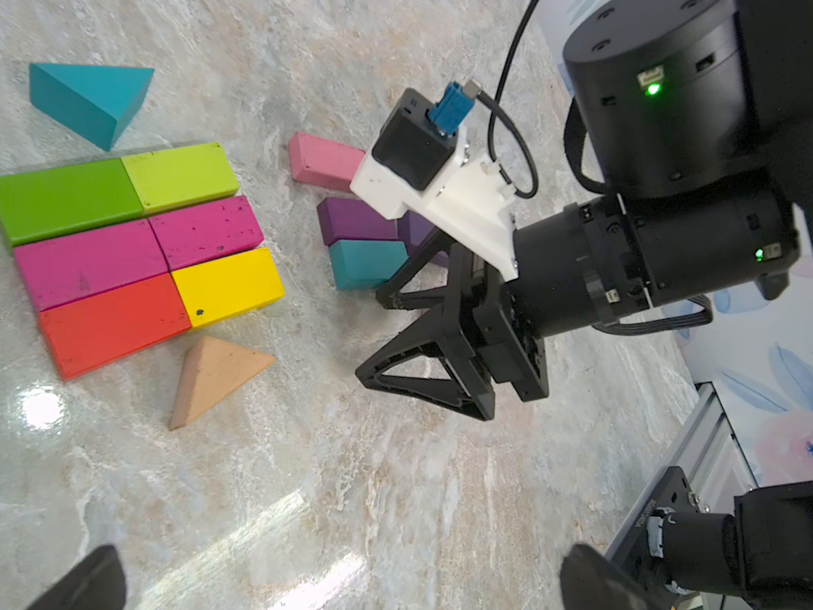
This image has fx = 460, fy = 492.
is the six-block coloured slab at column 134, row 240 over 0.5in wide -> yes
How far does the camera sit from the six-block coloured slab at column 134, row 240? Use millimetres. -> It's roughly 230mm from the lens.
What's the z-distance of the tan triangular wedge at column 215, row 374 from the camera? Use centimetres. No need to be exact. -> About 22cm.
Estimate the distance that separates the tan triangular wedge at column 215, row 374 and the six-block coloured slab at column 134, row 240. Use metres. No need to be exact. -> ~0.08m
